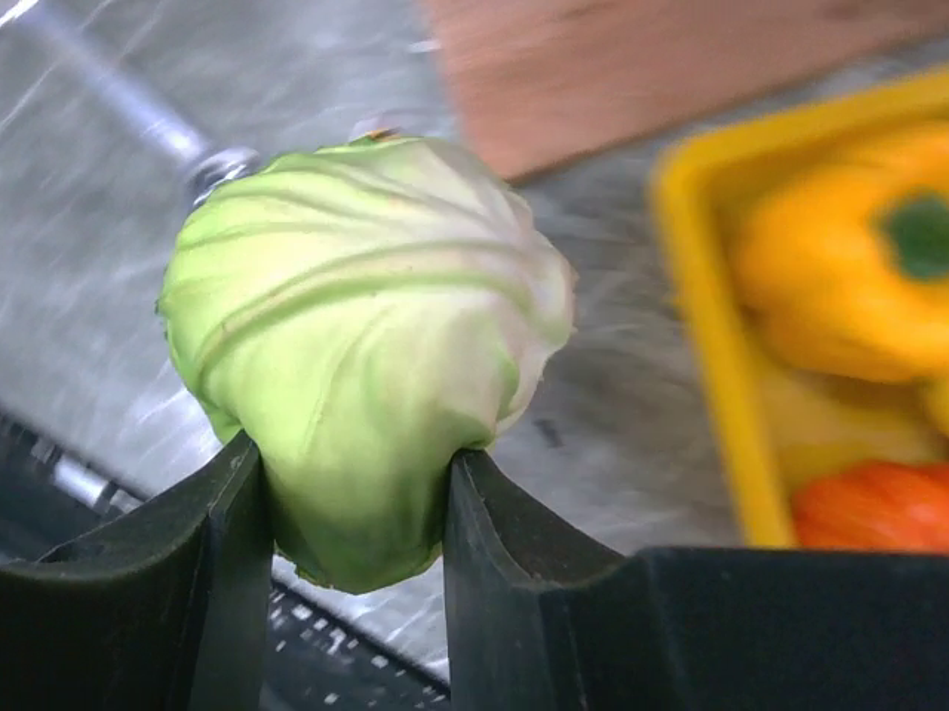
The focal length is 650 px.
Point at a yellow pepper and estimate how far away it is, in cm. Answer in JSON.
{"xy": [868, 258], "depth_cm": 18.5}
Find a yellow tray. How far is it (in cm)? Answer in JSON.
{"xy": [807, 422], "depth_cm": 25.6}
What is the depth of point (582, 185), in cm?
28.3
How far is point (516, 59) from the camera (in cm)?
27.9
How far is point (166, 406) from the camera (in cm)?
32.1
